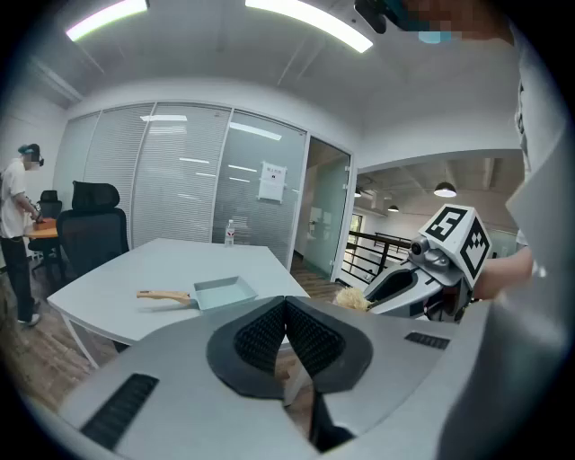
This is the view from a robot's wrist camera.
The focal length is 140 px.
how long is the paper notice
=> Approximately 0.5 metres.
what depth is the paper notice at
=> Approximately 1.6 metres.
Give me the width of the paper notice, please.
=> Approximately 0.3 metres.
